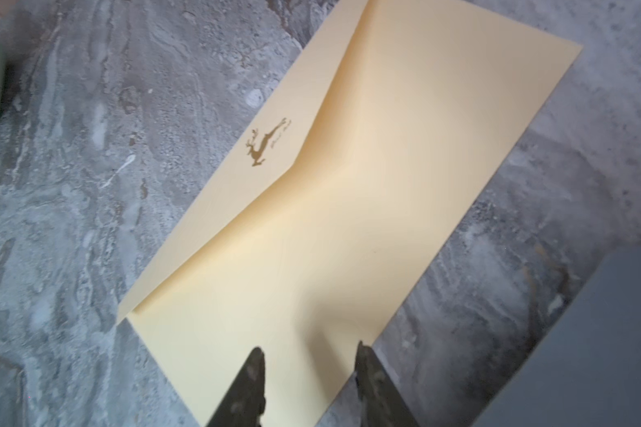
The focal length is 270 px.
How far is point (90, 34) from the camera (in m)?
0.204
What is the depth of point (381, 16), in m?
0.140
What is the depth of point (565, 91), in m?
0.111
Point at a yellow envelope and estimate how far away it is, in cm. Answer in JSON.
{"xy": [297, 252], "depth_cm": 12.4}
